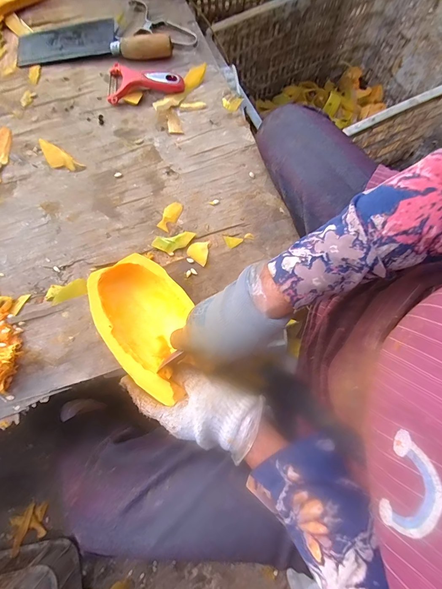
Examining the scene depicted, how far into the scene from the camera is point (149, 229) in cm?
46.6

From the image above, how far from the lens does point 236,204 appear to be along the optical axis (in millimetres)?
473

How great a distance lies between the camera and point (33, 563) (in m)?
0.629

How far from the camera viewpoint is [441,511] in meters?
0.177

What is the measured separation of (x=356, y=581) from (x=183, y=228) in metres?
0.431

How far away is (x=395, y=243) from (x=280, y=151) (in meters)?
0.263

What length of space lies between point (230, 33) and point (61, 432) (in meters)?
1.001

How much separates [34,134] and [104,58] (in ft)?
0.587

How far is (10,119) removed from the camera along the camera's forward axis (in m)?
0.502

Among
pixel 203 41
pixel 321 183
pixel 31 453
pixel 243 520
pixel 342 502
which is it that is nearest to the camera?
pixel 342 502

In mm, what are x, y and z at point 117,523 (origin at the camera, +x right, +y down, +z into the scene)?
(-106, 236, 314)

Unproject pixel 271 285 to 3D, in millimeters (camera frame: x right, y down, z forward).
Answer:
(45, -8, 269)

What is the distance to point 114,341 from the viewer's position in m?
0.365

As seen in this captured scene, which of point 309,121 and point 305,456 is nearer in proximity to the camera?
point 305,456

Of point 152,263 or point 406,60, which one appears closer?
point 152,263

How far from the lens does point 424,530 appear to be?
0.596 feet

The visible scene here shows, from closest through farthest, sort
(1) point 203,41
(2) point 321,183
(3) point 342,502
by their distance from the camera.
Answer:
1. (3) point 342,502
2. (2) point 321,183
3. (1) point 203,41

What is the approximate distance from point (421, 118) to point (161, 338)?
76.9cm

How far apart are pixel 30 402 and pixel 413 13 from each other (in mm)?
1130

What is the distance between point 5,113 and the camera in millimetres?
507

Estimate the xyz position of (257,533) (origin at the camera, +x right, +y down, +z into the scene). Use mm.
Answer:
(38, 251, 321)

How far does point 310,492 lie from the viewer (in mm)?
287
